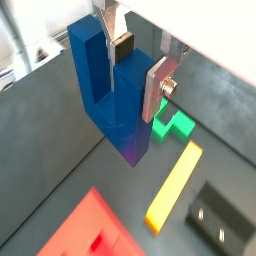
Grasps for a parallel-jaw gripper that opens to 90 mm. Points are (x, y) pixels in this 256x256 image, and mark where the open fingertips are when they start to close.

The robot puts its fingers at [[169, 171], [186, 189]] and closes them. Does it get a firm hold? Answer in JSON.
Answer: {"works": true}

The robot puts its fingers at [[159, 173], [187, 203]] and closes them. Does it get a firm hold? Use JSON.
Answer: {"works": true}

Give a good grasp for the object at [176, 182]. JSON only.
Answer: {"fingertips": [[164, 176], [184, 196]]}

